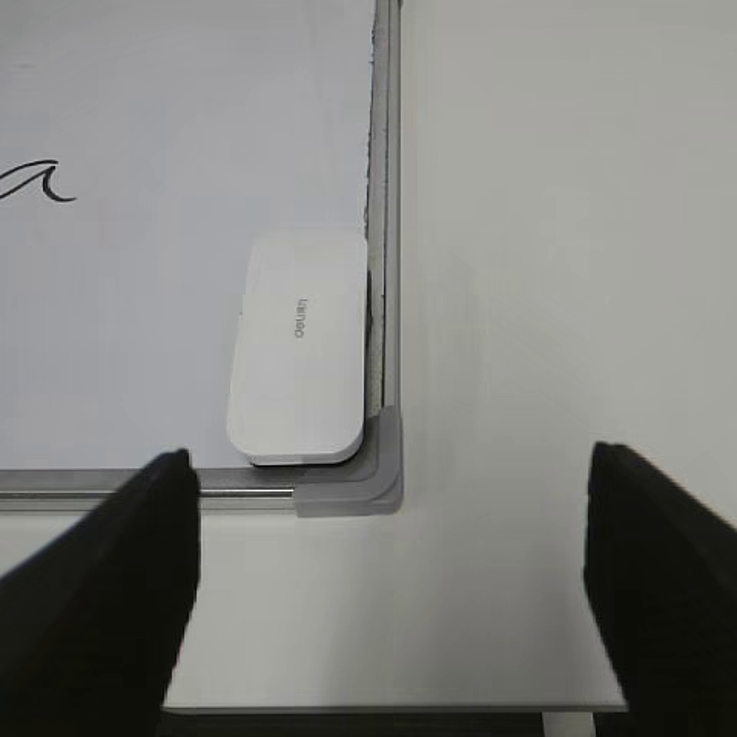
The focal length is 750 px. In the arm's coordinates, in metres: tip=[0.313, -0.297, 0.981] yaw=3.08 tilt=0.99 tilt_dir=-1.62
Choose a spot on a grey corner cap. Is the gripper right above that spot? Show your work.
Grey corner cap: at (370, 490)
Spot straight below the gripper: (388, 685)
Gap right in the picture ≈ -0.007 m
Gap up in the picture ≈ 0.076 m
Picture right, in the arm's axes = (cos(yaw), sin(yaw)) = (cos(3.08), sin(3.08)) = (-0.998, 0.062)
Picture up, in the arm's axes = (-sin(yaw), cos(yaw)) = (-0.062, -0.998)
Move = gap right × picture right + gap up × picture up = -0.007 × (-0.998, 0.062) + 0.076 × (-0.062, -0.998) = (0.002, -0.076) m
Target = tip + move = (0.313, -0.297) + (0.002, -0.076) = (0.315, -0.373) m
Distance to move = √(0.002² + (-0.076)²) = 0.076 m
Lined up (within 0.02 m)? 0.076 ≥ 0.02, so no
